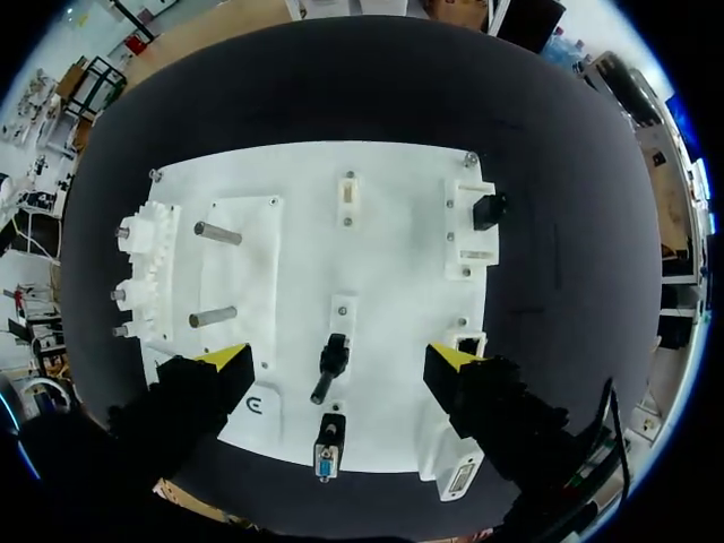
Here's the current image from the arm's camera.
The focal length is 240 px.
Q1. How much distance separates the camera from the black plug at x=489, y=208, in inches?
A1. 3.9

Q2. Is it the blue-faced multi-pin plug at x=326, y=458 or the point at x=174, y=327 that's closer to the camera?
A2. blue-faced multi-pin plug at x=326, y=458

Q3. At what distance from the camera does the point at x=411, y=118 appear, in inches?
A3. 6.3

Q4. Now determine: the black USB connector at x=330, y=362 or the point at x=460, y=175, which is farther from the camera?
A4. point at x=460, y=175

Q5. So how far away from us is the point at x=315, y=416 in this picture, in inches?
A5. 5.7

